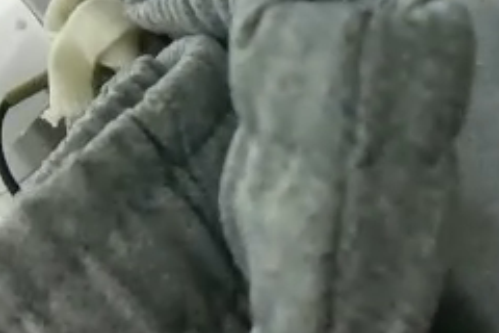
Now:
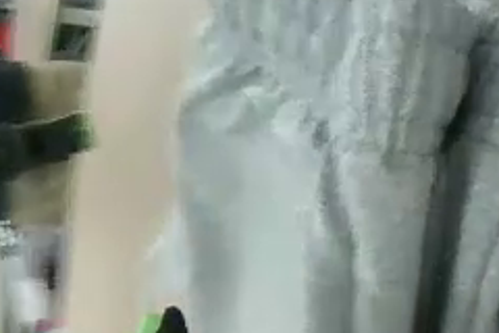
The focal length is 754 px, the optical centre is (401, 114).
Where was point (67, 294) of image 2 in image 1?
hidden
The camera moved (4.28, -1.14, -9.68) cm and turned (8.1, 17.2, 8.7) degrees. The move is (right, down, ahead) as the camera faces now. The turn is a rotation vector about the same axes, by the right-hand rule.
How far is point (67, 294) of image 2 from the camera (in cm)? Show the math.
Same point in image 1: hidden, so can't triangulate
Depth ~ 84.2 cm
